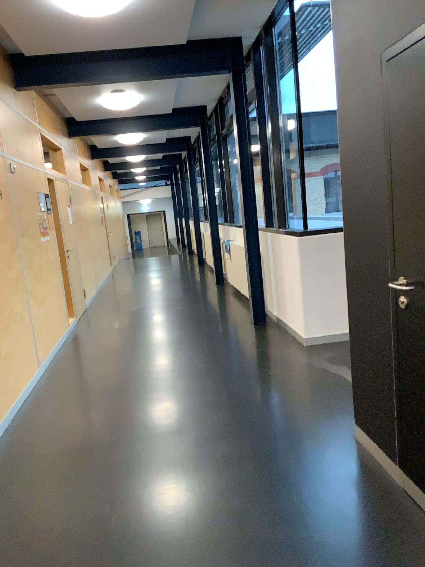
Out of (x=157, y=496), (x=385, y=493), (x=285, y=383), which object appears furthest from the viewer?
(x=285, y=383)

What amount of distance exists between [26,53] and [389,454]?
4.53 meters

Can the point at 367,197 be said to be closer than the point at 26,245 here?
Yes

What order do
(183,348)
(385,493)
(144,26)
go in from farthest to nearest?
(183,348) > (144,26) > (385,493)

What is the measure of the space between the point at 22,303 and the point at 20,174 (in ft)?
4.11

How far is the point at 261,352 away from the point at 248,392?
98 cm

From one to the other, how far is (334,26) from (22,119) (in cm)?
334

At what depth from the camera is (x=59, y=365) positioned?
4645mm

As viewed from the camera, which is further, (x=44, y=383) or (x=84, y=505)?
(x=44, y=383)

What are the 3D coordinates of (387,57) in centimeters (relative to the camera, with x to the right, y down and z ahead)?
(71, -89, 190)

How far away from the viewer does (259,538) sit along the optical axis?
202cm

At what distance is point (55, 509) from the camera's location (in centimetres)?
236

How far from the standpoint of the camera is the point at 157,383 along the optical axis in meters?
3.99

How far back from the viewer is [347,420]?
3002mm

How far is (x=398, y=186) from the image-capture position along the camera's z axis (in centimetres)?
198

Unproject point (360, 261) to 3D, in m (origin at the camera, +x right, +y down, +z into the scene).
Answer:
(0.78, -0.08, 2.45)

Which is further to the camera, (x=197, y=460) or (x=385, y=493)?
(x=197, y=460)

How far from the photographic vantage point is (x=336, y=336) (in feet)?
14.8

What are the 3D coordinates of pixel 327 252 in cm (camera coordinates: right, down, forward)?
(109, -23, 441)

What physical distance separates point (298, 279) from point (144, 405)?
197 centimetres

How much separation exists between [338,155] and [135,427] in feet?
7.12

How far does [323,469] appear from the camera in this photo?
8.09 ft

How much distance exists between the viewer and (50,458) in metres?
2.88
